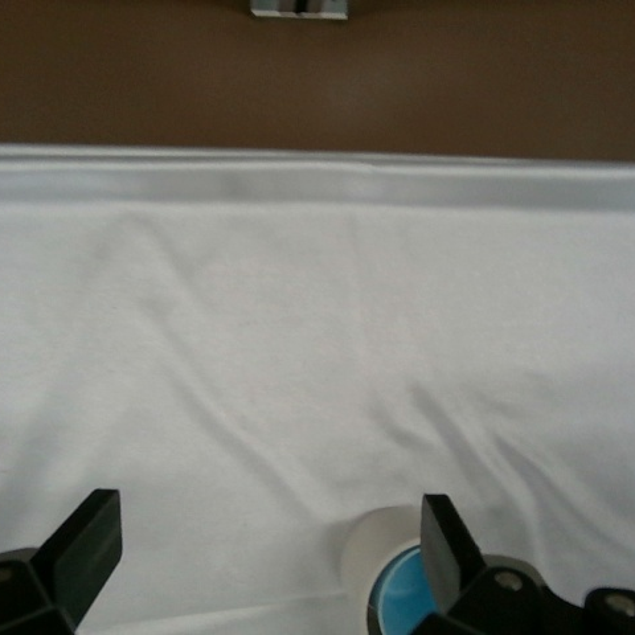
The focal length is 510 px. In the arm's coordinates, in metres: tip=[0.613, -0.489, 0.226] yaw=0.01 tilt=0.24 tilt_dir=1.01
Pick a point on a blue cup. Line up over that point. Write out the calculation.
Blue cup: at (400, 597)
Going straight down, the gripper lands at: (253, 438)
Offset right in the image ≈ 0.084 m
Offset up in the image ≈ -0.086 m
Image right, in the arm's axes = (cos(yaw), sin(yaw)) = (cos(0.01), sin(0.01)) = (1.000, 0.010)
Image up, in the arm's axes = (-sin(yaw), cos(yaw)) = (-0.010, 1.000)
Move = offset right × image right + offset up × image up = 0.084 × (1.000, 0.010) + (-0.086) × (-0.010, 1.000) = (0.085, -0.085) m
Target = tip + move = (0.613, -0.489) + (0.085, -0.085) = (0.698, -0.574) m
Distance to move = √(0.085² + (-0.085)²) = 0.120 m
Lined up already (within 0.02 m)? 0.120 ≥ 0.02, so no
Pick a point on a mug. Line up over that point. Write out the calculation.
Mug: at (373, 553)
Going straight down, the gripper lands at: (253, 438)
Offset right in the image ≈ 0.076 m
Offset up in the image ≈ -0.070 m
Image right, in the arm's axes = (cos(yaw), sin(yaw)) = (cos(0.01), sin(0.01)) = (1.000, 0.010)
Image up, in the arm's axes = (-sin(yaw), cos(yaw)) = (-0.010, 1.000)
Move = offset right × image right + offset up × image up = 0.076 × (1.000, 0.010) + (-0.070) × (-0.010, 1.000) = (0.077, -0.069) m
Target = tip + move = (0.613, -0.489) + (0.077, -0.069) = (0.690, -0.558) m
Distance to move = √(0.077² + (-0.069)²) = 0.103 m
Lined up already (within 0.02 m)? 0.103 ≥ 0.02, so no
